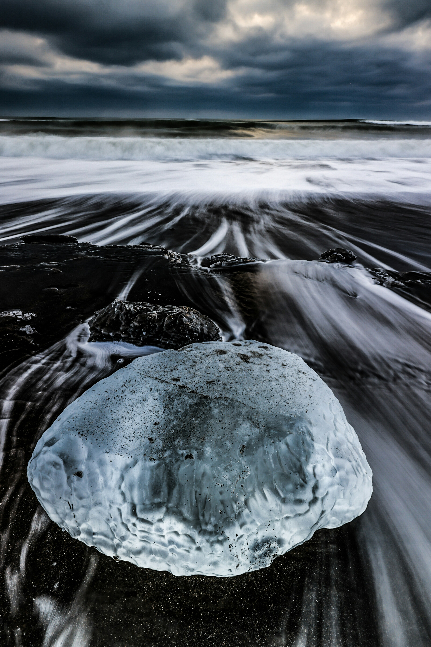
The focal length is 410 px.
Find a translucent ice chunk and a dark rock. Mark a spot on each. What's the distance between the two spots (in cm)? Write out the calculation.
Translucent ice chunk: pixel (203, 460), depth ≈ 72.9 cm
Dark rock: pixel (152, 325), depth ≈ 124.0 cm
Offset across the image ≈ 29.1 cm
Depth offset = 124.0 − 72.9 = 51.1 cm
Total distance = √(offset across the image² + depth offset²) = √(29.1² + 51.1²) = 58.8 cm
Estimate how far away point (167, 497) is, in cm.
70.8
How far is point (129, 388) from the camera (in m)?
0.865
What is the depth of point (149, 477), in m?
0.721
